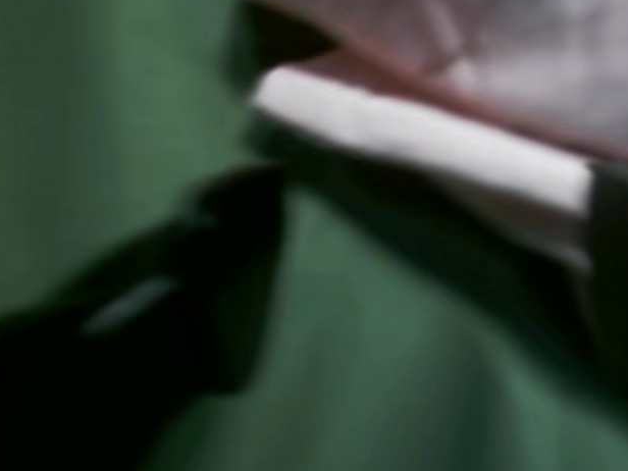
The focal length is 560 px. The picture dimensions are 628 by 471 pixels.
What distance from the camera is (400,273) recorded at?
151 mm

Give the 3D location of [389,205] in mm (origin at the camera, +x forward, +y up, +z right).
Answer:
(154, 8, 21)

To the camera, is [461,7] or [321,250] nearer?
[461,7]

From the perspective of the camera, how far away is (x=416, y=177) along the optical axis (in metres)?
0.154

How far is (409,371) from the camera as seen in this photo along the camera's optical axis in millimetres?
146

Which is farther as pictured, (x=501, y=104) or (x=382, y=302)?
(x=382, y=302)

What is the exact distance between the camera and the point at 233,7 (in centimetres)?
16.0

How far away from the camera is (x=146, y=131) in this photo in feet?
0.506

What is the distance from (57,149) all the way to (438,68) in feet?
0.313

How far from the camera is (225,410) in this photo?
0.473 feet

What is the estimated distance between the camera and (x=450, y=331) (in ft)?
0.486

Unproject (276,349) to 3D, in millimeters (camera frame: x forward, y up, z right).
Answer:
(147, -29, -9)

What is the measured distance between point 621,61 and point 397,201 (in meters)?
0.069

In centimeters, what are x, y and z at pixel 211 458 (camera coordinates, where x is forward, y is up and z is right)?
(14.2, -5.4, -2.3)

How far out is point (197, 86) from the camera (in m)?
0.157

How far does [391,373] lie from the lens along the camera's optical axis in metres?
0.146

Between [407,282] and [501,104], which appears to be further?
[407,282]

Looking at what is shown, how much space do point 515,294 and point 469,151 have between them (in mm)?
52

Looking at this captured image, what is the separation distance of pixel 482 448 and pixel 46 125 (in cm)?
13.8

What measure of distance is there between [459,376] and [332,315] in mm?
38

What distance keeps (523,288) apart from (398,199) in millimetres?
44
